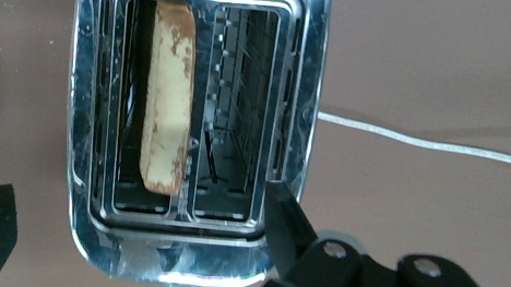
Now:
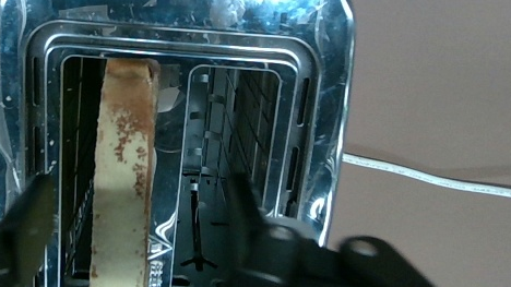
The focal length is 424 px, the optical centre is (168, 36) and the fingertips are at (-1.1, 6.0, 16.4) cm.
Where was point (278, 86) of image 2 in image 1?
[278, 22]
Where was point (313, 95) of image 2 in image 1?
[303, 29]
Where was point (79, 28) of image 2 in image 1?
out of view
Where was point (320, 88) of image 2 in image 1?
[307, 24]
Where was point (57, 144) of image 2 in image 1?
[120, 62]
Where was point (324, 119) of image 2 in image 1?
[310, 46]
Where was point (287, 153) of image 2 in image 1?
[284, 73]
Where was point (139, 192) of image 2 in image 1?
[187, 75]
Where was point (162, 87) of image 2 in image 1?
[195, 24]
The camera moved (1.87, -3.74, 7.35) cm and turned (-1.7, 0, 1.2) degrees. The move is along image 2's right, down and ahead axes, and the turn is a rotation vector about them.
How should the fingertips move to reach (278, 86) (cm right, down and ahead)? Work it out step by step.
Match in image 1: (278, 22)
Lens distortion: small
With the camera's turn undone = (278, 22) rotated by (1.7, 0, -1.2) degrees = (278, 7)
Shift in y = 7 - 86 = -79 px
Pixels from centre = 7 - 36 = -29 px
Depth = (focal length · move down - pixels from centre · move ahead) / shift = (424 · (-3.74) - (-29) · 7.35) / (-79) = (-1585.76 - (-213.15)) / (-79) = -1372.61 / (-79) = 17.4 cm
Right of the camera = (x - centre x) · depth / focal length = (278 - 168) · 17.4 / 424 = 4.5 cm
Down from the camera = (y - centre y) · depth / focal length = (86 - 36) · 17.4 / 424 = 2.1 cm
Offset = (right, down, depth) - fingertips = (4.5, 2.1, 17.4) - (-1.1, 6.0, 16.4) = (5.6, -3.9, 1.0) cm
Between the fingers? no
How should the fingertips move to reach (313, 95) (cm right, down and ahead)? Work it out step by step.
Match in image 1: (303, 29)
Lens distortion: small
With the camera's turn undone = (303, 29) rotated by (1.7, 0, -1.2) degrees = (303, 14)
Shift in y = 14 - 95 = -81 px
Pixels from centre = 14 - 36 = -22 px
Depth = (focal length · move down - pixels from centre · move ahead) / shift = (424 · (-3.74) - (-22) · 7.35) / (-81) = (-1585.76 - (-161.7)) / (-81) = -1424.06 / (-81) = 17.6 cm
Right of the camera = (x - centre x) · depth / focal length = (313 - 168) · 17.6 / 424 = 6.0 cm
Down from the camera = (y - centre y) · depth / focal length = (95 - 36) · 17.6 / 424 = 2.4 cm
Offset = (right, down, depth) - fingertips = (6.0, 2.4, 17.6) - (-1.1, 6.0, 16.4) = (7.1, -3.6, 1.2) cm
Between the fingers? no
